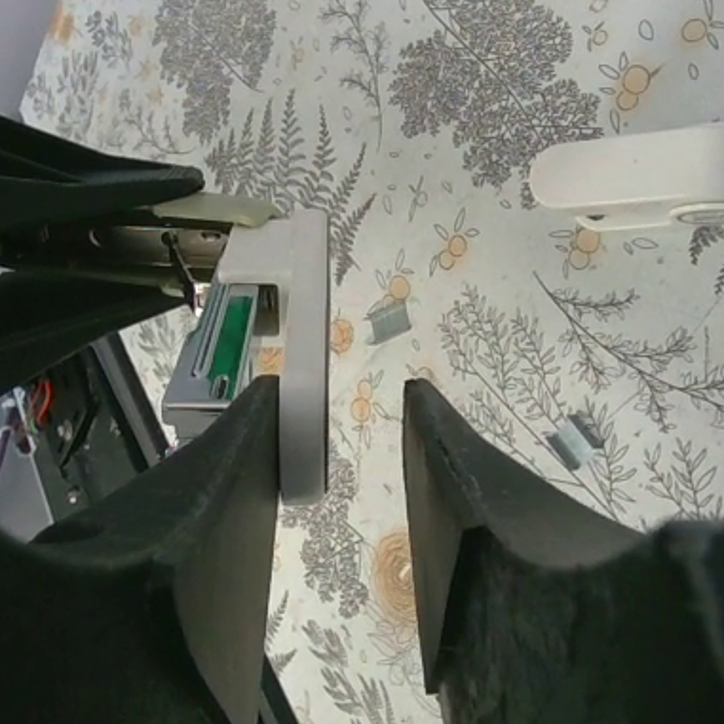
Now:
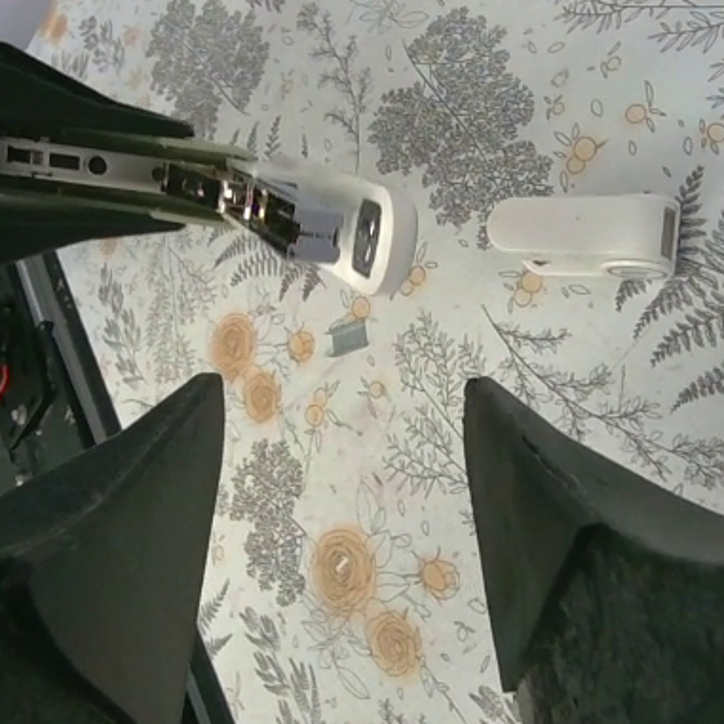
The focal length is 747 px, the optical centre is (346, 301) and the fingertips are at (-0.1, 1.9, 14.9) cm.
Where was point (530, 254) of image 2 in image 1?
[583, 208]
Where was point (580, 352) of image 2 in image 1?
[652, 316]
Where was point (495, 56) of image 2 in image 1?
out of view
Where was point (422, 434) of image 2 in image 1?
[480, 422]
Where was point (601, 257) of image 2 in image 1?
[667, 203]
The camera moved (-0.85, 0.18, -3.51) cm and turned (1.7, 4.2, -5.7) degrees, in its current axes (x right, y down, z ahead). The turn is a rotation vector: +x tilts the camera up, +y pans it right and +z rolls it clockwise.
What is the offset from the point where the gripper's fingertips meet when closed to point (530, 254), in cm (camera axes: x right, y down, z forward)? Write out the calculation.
Match in image 1: (583, 208)
Lens distortion: small
With the camera's turn undone = (583, 208) rotated by (-1.7, -4.2, 5.7) degrees = (530, 253)
Shift in y = 253 − 254 = -1 px, too small to triangulate
Depth by eye ≈ 28.0 cm
Right of the camera = (x − centre x) × depth ÷ focal length = (530 − 346) × 28.0 ÷ 747 = 6.9 cm
Down from the camera = (y − centre y) × depth ÷ focal length = (254 − 301) × 28.0 ÷ 747 = -1.8 cm
Offset = (right, down, depth) − fingertips = (6.9, -1.8, 28.0) − (-0.1, 1.9, 14.9) = (7.0, -3.7, 13.1) cm
If I closed now, would that point be between the fingertips? no
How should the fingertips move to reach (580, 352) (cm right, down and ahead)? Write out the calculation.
Match in image 1: (652, 316)
Lens distortion: small
With the camera's turn undone = (652, 316) rotated by (-1.7, -4.2, 5.7) degrees = (586, 364)
Shift in y = 364 − 352 = 12 px
Pixels from centre = 364 − 301 = 63 px
Depth = (focal length × move down − pixels from centre × move ahead) ÷ shift = (747 × 0.18 − 63 × (-3.51)) ÷ 12 = (134.46 − (-221.13)) ÷ 12 = 355.59 ÷ 12 = 29.6 cm
Right of the camera = (x − centre x) × depth ÷ focal length = (580 − 346) × 29.6 ÷ 747 = 9.3 cm
Down from the camera = (y − centre y) × depth ÷ focal length = (352 − 301) × 29.6 ÷ 747 = 2.0 cm
Offset = (right, down, depth) − fingertips = (9.3, 2.0, 29.6) − (-0.1, 1.9, 14.9) = (9.4, 0.1, 14.7) cm
If I closed now, would that point be between the fingertips? no
